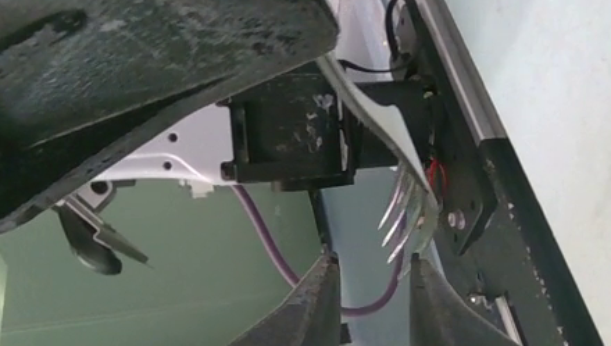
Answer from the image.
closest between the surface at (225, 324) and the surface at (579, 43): surface at (579, 43)
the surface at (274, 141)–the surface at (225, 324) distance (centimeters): 140.8
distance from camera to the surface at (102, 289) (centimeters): 166.7
